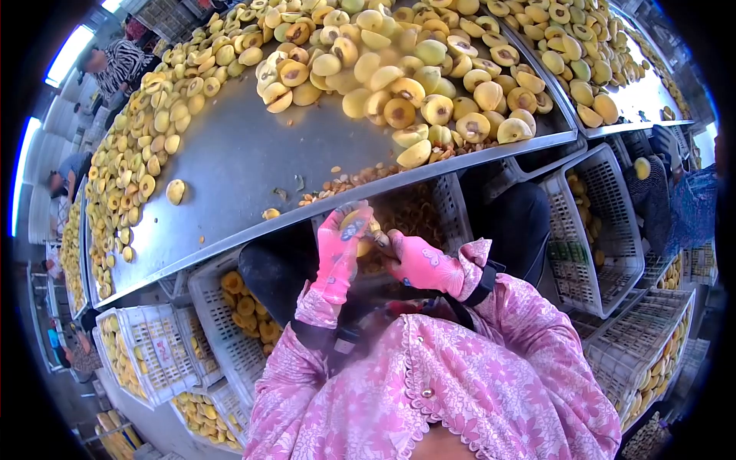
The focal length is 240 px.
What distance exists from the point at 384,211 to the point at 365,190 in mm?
378

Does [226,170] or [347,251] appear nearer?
[347,251]

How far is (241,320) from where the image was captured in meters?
0.740

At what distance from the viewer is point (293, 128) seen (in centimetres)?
47.1

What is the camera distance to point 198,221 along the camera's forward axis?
49.2 centimetres

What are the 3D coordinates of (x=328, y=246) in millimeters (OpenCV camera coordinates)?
(-59, 20, 311)

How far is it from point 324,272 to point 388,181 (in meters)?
0.176

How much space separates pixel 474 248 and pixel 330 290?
0.203 m

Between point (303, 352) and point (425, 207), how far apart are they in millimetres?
595

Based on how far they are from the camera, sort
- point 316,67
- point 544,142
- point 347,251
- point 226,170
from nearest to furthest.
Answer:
point 347,251 < point 544,142 < point 316,67 < point 226,170

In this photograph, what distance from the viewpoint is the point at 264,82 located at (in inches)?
17.15

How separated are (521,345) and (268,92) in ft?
2.246

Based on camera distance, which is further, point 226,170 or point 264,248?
point 226,170

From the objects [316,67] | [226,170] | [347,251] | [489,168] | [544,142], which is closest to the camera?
[347,251]

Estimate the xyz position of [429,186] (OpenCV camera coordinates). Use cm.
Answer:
(19.2, -15.4, 78.3)

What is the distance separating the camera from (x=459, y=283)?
288 millimetres

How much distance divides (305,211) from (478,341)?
33.6 centimetres

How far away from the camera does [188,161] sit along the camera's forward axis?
1.747ft

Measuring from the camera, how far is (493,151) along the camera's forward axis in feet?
1.176

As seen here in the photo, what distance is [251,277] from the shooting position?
0.388 metres

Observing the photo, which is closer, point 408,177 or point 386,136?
point 408,177

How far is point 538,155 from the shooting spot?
0.736m

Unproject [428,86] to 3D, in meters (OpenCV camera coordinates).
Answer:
(0.107, -0.282, 0.388)
